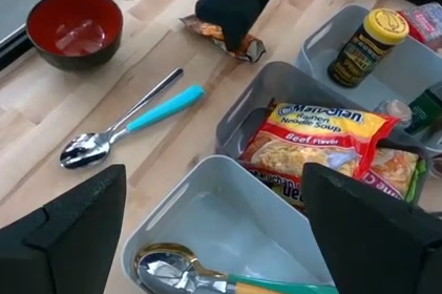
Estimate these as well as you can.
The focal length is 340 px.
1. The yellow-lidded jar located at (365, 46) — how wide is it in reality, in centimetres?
I'd put it at 5 cm.
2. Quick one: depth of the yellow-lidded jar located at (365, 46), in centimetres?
Depth: 42 cm.
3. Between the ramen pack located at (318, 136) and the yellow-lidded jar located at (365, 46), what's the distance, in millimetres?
I'd say 152 mm.
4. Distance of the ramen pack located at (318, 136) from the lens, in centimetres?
Its depth is about 35 cm.
